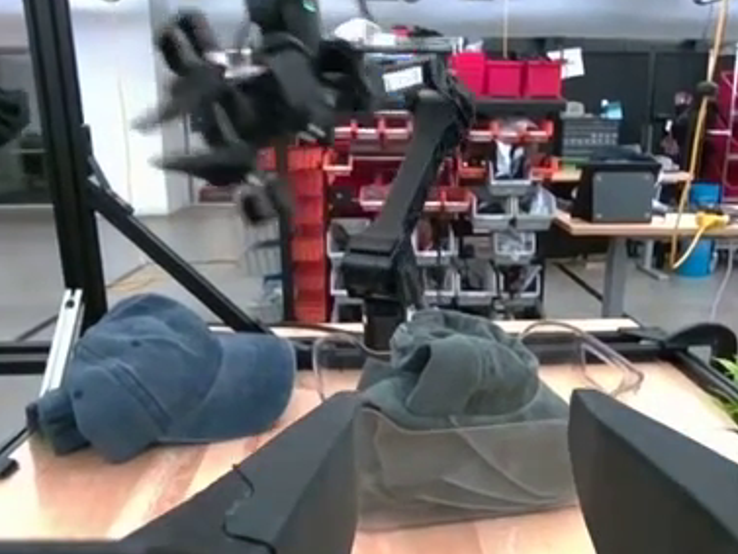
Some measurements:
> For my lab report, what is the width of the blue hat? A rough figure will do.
The blue hat: about 194 millimeters.
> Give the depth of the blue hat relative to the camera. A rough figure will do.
Looks like 581 millimeters.
